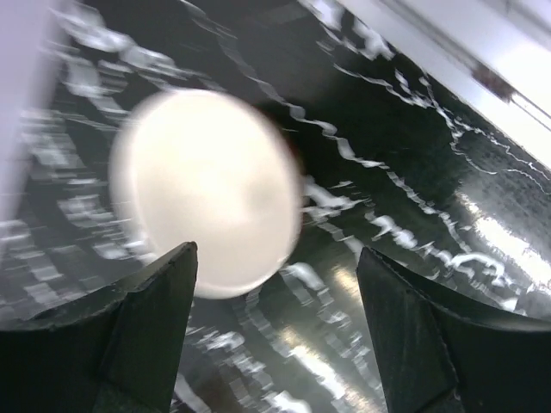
- In three-dimensional space, how far apart are pixel (356, 21) and pixel (112, 157)?
- 21.7 centimeters
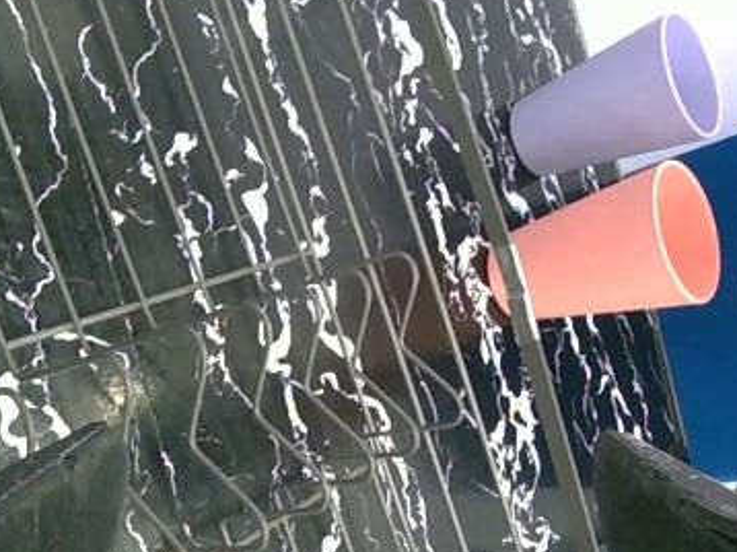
- In three-dimensional space, how far apart are pixel (698, 417) and pixel (118, 3)?
- 57.1 centimeters
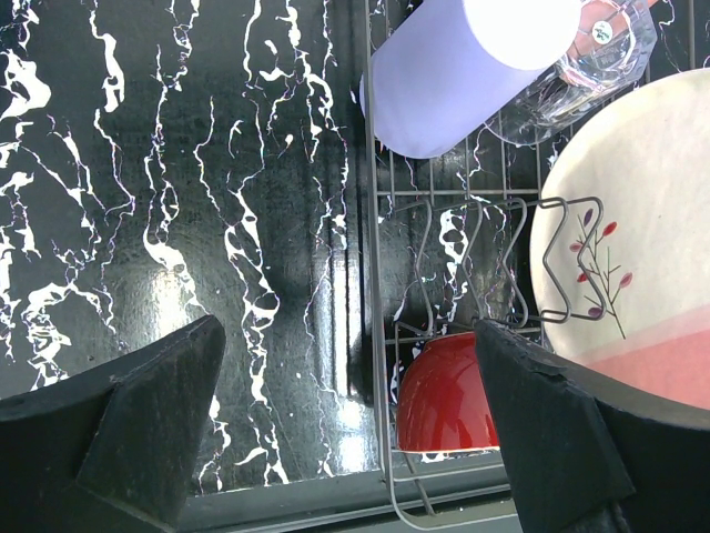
- In three-dimensional space, how far apart are pixel (19, 28) and pixel (285, 343)?
- 27.3 centimeters
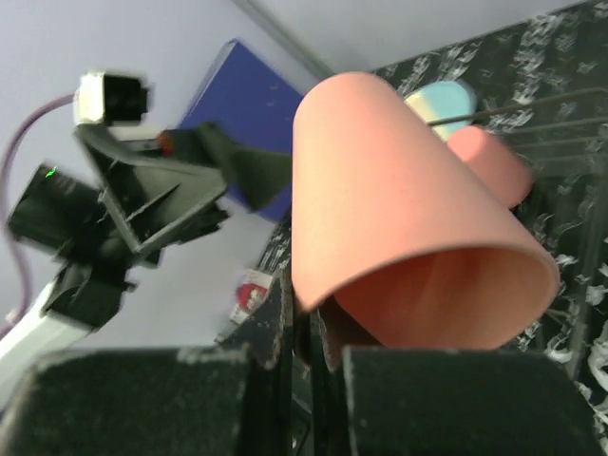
- In three-dimensional space, how far apart are pixel (52, 160) and pixel (176, 178)?
- 59.4 centimeters
